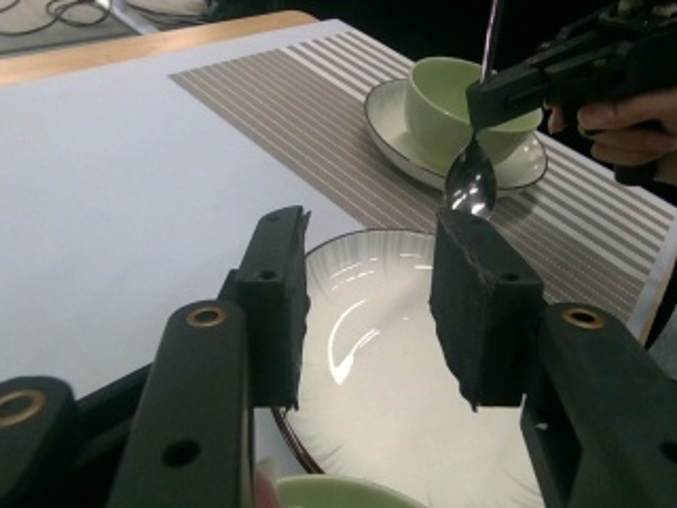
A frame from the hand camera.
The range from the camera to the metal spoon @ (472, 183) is 267 mm.
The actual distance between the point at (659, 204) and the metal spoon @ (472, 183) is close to 336 mm.
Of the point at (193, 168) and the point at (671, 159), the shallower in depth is the point at (671, 159).
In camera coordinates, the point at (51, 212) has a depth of 301 mm.
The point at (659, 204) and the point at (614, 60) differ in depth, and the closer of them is the point at (614, 60).
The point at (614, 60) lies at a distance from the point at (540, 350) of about 229 mm.
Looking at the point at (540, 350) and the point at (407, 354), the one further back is the point at (407, 354).
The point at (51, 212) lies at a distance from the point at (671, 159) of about 404 mm.
